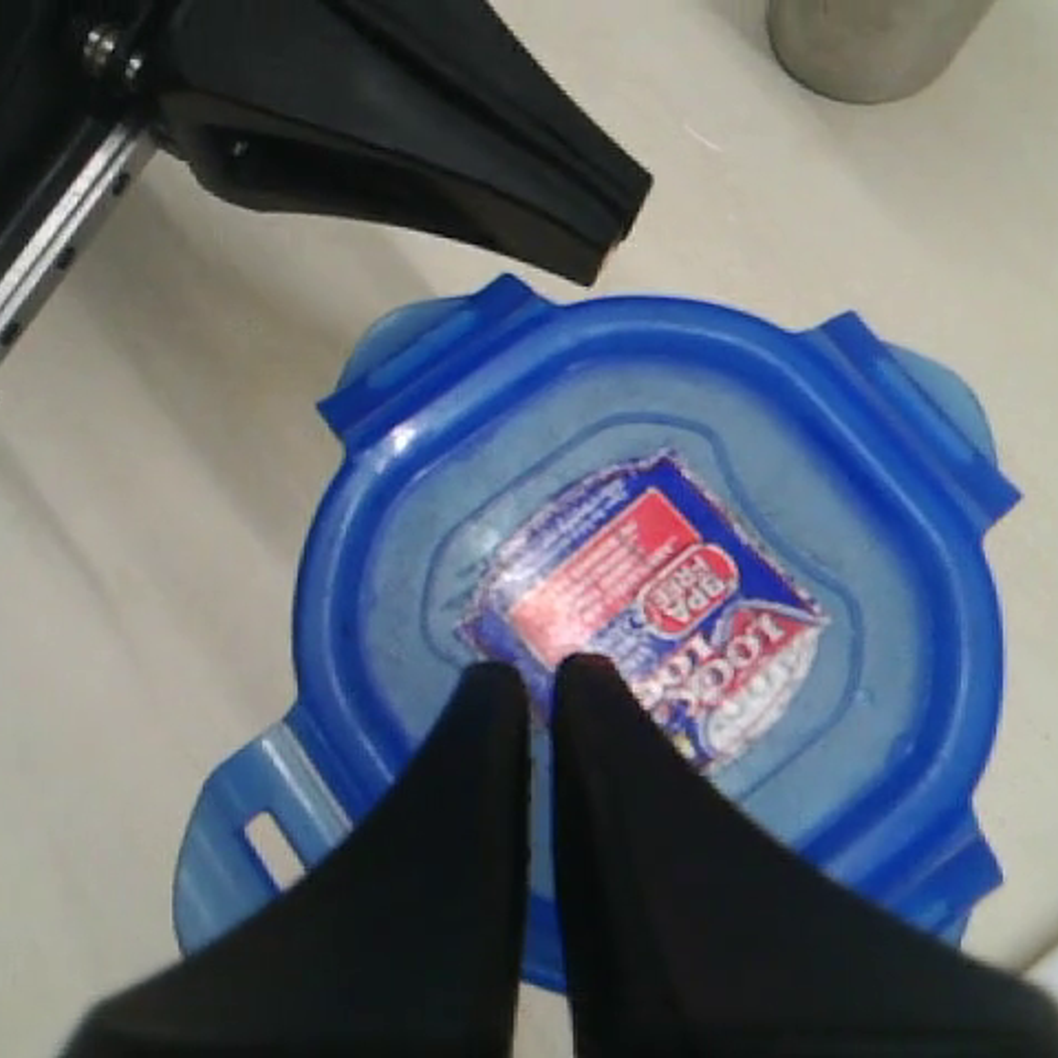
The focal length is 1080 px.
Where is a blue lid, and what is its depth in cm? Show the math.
Location: (761, 422)
Endpoints: (295, 608), (1005, 684)
Size in pixels = √((1005 − 295)² + (684 − 608)²) = 714 px
Physical size ≈ 8.4 cm
Distance = focal length × physical size ÷ size in pixels = 1080 × 8.4 ÷ 714 = 12.7 cm
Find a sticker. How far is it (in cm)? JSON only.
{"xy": [662, 594], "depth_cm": 13.1}
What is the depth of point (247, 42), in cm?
15.4
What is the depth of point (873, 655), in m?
0.129
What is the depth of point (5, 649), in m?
0.307
